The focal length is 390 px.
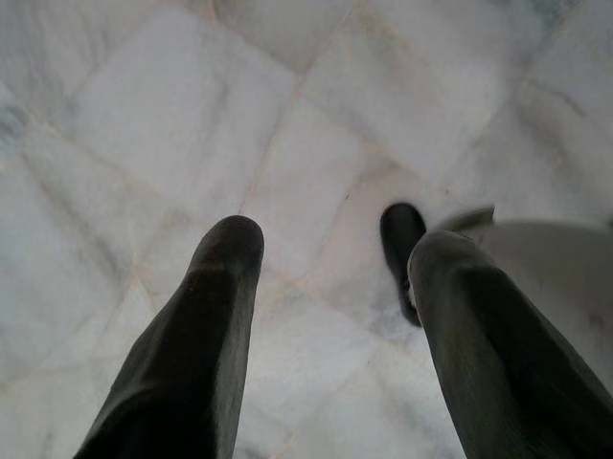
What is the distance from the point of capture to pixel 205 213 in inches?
25.41

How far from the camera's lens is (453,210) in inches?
23.96

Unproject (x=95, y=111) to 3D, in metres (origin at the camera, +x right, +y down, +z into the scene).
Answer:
(-0.356, -0.197, 0.651)

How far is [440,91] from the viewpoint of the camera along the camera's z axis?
59.5 cm

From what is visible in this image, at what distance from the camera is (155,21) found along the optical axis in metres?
0.63

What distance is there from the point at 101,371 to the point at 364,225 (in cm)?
53.2

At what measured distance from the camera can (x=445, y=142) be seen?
601mm

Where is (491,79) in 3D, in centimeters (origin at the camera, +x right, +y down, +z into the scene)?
(27.8, -22.6, 58.8)

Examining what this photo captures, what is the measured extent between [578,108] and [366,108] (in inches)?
12.47

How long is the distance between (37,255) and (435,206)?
681 mm

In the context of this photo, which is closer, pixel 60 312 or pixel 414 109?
pixel 414 109

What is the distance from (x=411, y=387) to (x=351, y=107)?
464mm

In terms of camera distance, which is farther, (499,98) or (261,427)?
(261,427)

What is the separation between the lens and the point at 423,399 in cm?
63.9

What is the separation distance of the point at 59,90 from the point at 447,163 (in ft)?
2.13

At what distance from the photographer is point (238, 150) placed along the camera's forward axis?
63.1cm

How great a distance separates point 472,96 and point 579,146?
178 mm

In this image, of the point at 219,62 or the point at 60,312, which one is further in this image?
the point at 60,312

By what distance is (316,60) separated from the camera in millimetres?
608

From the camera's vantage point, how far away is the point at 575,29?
0.57 metres

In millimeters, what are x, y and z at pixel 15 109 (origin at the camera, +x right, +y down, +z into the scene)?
(-501, -205, 666)
